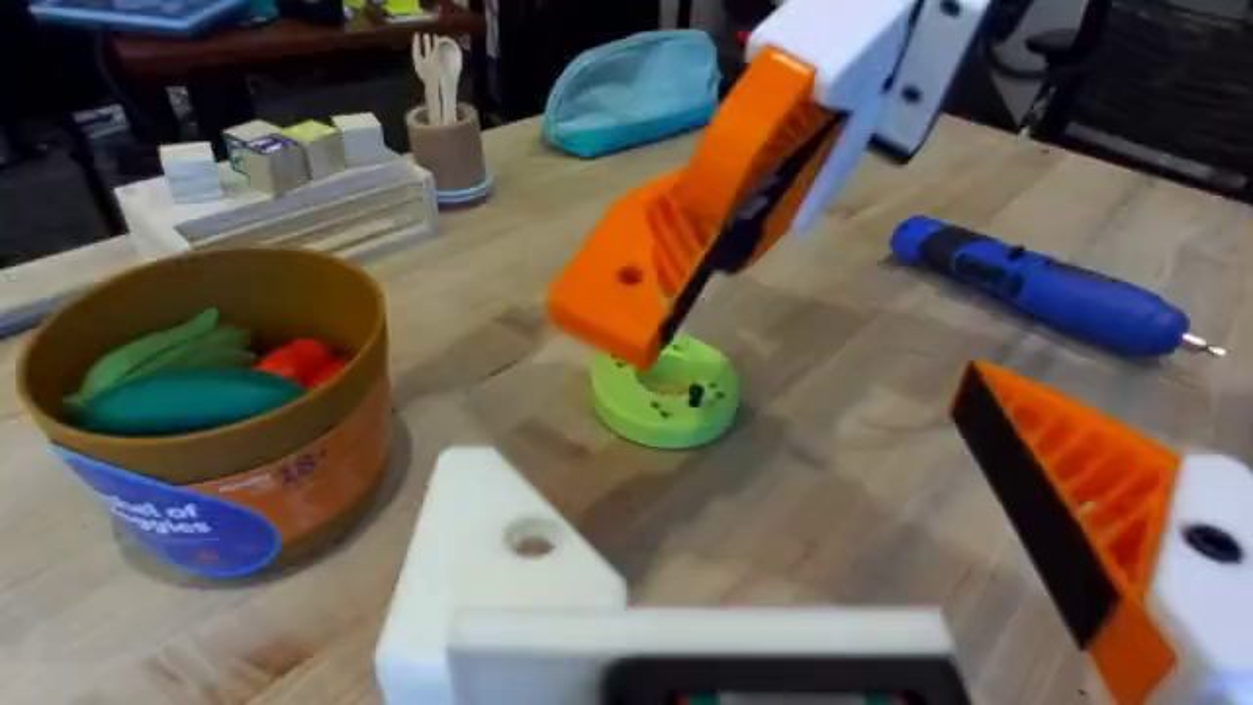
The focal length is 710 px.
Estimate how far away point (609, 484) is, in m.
0.377
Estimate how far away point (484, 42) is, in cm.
283.3
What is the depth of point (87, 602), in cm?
30.5
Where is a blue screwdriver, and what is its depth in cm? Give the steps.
Position in the image: (1093, 306)
Endpoints: (1049, 324), (1068, 264)
Apparent size = √((1068 - 1049)² + (324 - 264)²) = 63 px
Real size ≈ 4.4 cm
Distance = focal length × real size / apparent size = 710 × 4.4 / 63 = 49.6 cm
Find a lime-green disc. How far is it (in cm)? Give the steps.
Position in the image: (668, 408)
Endpoints: (598, 413), (737, 379)
Apparent size = √((737 - 598)² + (413 - 379)²) = 143 px
Real size ≈ 8.6 cm
Distance = focal length × real size / apparent size = 710 × 8.6 / 143 = 42.7 cm
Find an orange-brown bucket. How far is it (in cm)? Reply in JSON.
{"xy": [237, 496], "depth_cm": 27.6}
